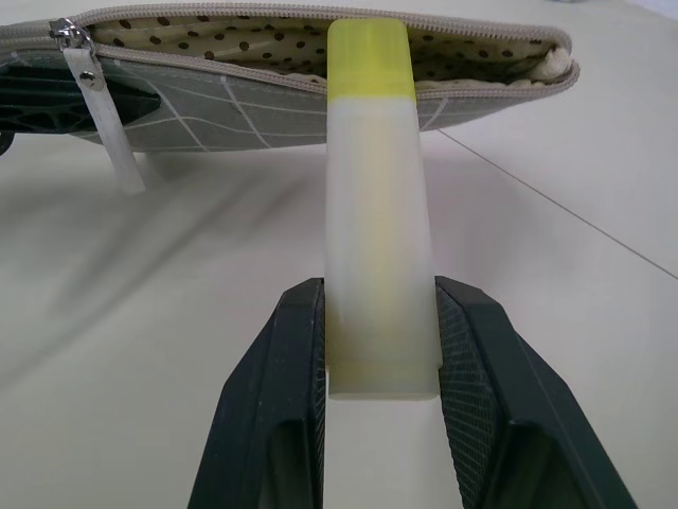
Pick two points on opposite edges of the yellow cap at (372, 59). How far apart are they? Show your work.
Physical size ≈ 2.3 cm
Edges: (327, 61), (410, 59)
Size in the image = √((410 − 327)² + (61 − 59)²) = 83 px
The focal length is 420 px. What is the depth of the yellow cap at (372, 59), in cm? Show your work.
Depth = focal length × physical size ÷ size in the image = 420 × 2.3 ÷ 83 = 11.6 cm
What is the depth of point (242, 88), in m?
0.139
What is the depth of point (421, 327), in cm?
8.6
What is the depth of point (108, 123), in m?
0.153
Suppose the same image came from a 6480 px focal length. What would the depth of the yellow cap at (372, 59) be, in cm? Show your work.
Depth = focal length × physical size ÷ size in the image = 6480 × 2.3 ÷ 83 = 179.6 cm
